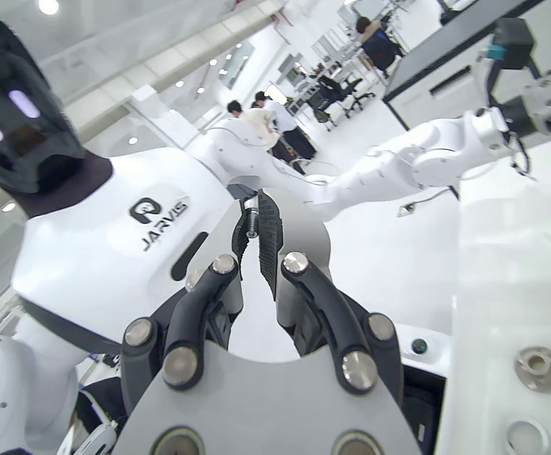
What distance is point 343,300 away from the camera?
3.05 inches

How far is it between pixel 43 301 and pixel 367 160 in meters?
0.51

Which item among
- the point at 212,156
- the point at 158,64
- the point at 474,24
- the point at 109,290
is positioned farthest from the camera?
the point at 158,64

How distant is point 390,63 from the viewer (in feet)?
7.38

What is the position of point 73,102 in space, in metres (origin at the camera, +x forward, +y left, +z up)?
(3.605, 3.411, 2.078)

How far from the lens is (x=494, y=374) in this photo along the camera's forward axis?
1.055 ft

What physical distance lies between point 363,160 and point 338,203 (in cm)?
11.5

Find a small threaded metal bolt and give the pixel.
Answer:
(251,222)

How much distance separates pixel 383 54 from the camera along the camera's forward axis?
2.17m

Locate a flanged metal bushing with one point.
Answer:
[538, 365]

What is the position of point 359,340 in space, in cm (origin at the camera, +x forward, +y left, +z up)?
(6.6, -2.2, -3.1)

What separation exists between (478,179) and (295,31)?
18.623 feet

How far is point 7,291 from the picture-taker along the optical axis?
435.4cm

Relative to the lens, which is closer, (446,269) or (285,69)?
(446,269)

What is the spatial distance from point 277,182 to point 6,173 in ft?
1.36

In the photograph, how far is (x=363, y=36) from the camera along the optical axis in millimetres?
2223

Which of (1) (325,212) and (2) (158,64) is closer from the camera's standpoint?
(1) (325,212)

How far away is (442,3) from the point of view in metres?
1.60

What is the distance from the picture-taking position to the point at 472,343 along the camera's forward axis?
0.37 m
